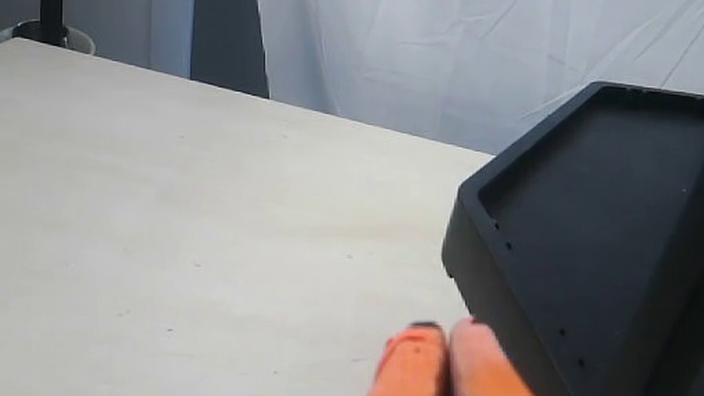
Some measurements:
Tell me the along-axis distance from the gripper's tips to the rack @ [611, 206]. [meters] 0.192 meters ahead.
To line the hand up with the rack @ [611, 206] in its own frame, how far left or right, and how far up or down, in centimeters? The alignment correction needed for the rack @ [611, 206] in the end effector's frame is 7.7 centimeters right and 4.7 centimeters down.
